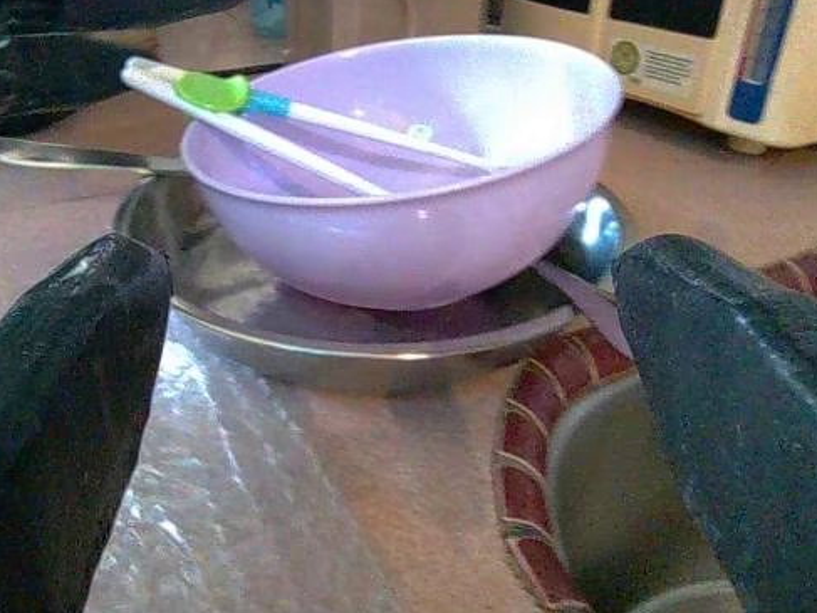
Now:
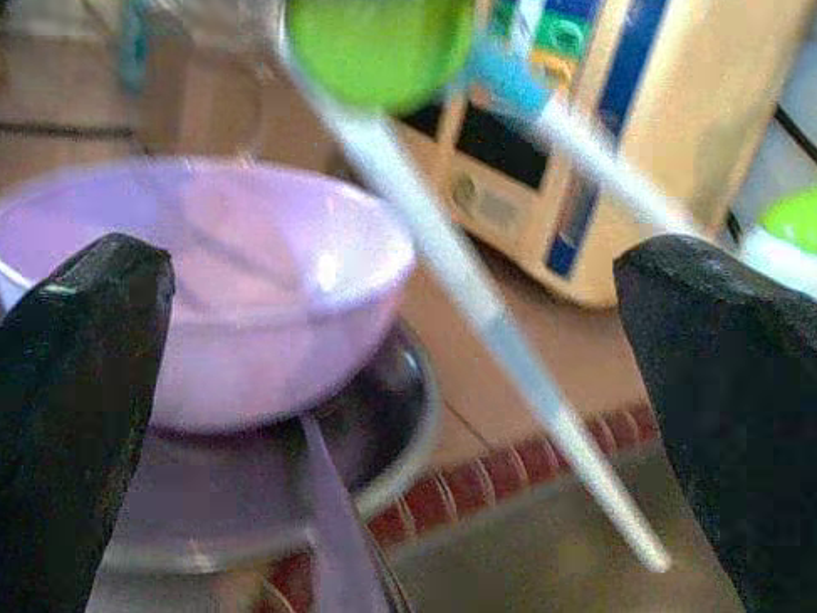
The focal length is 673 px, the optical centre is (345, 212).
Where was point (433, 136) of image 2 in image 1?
[585, 11]
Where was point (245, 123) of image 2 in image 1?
[393, 27]
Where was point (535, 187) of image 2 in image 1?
[710, 32]
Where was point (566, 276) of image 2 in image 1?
[754, 119]
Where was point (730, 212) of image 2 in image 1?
out of view
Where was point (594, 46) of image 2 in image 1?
out of view
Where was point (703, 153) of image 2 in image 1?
out of view
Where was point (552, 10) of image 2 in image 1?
out of view
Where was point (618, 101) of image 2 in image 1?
out of view
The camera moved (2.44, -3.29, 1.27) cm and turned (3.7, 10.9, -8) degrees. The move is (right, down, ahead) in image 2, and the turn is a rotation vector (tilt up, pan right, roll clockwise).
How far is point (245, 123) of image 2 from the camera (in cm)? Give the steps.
Match in image 1: (393, 27)
Lens distortion: small
Corrected for the turn = (393, 27) rotated by (-3.7, -10.9, 8) degrees = (287, 72)
Disparity in y = 72 - 123 = -51 px
Pixels from centre = 72 - 212 = -140 px
Depth = (focal length * move down - pixels from centre * move ahead) / disparity = (673 * (-3.29) - (-140) * 1.27) / (-51) = (-2214.17 - (-177.8)) / (-51) = -2036.37 / (-51) = 39.9 cm
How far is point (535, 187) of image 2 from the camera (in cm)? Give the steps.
Match in image 1: (710, 32)
Lens distortion: small
Corrected for the turn = (710, 32) rotated by (-3.7, -10.9, 8) degrees = (571, 129)
Disparity in y = 129 - 187 = -58 px
Pixels from centre = 129 - 212 = -83 px
Depth = (focal length * move down - pixels from centre * move ahead) / disparity = (673 * (-3.29) - (-83) * 1.27) / (-58) = (-2214.17 - (-105.41)) / (-58) = -2108.76 / (-58) = 36.4 cm
